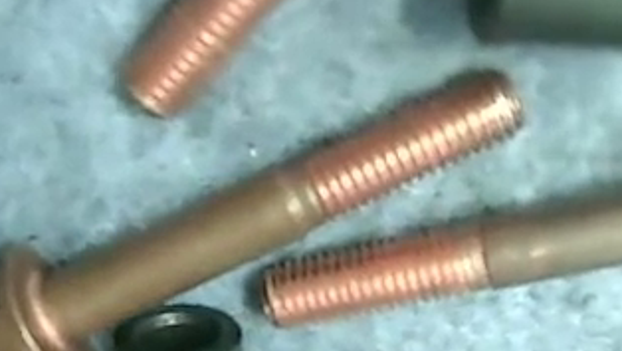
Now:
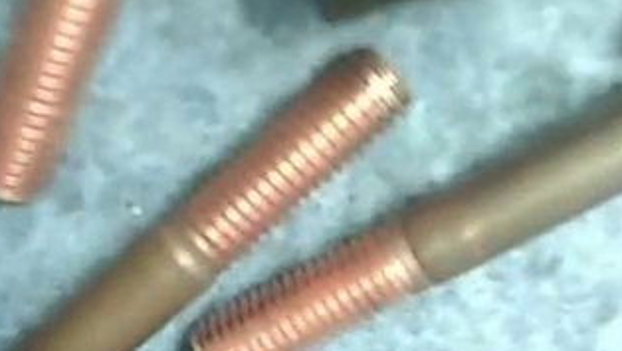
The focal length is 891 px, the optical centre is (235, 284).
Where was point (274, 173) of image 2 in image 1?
[391, 154]
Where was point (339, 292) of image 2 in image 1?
[409, 272]
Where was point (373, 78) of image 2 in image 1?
[500, 98]
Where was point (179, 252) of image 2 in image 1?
[291, 200]
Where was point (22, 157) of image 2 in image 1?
[177, 76]
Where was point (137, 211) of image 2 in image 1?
[254, 153]
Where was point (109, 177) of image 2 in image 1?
[244, 117]
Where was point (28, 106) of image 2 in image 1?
[201, 34]
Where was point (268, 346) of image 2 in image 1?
[333, 301]
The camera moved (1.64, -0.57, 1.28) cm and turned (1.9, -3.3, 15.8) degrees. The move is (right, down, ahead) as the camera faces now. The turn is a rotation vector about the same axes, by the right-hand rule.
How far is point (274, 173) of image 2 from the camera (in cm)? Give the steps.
In image 1: (391, 154)
Lens distortion: small
Corrected for the turn = (391, 154) rotated by (-1.9, 3.3, -15.8) degrees = (405, 138)
Disparity in x = 405 - 274 = 131 px
Pixels from centre = 405 - 235 = 170 px
Depth = (focal length * move right - pixels from centre * move ahead) / disparity = (891 * 1.64 - 170 * 1.28) / 131 = (1461.24 - 217.6) / 131 = 1243.64 / 131 = 9.5 cm
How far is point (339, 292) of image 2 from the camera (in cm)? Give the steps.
In image 1: (409, 272)
Lens distortion: small
Corrected for the turn = (409, 272) rotated by (-1.9, 3.3, -15.8) degrees = (456, 247)
Disparity in x = 456 - 339 = 117 px
Pixels from centre = 456 - 235 = 221 px
Depth = (focal length * move right - pixels from centre * move ahead) / disparity = (891 * 1.64 - 221 * 1.28) / 117 = (1461.24 - 282.88) / 117 = 1178.36 / 117 = 10.1 cm
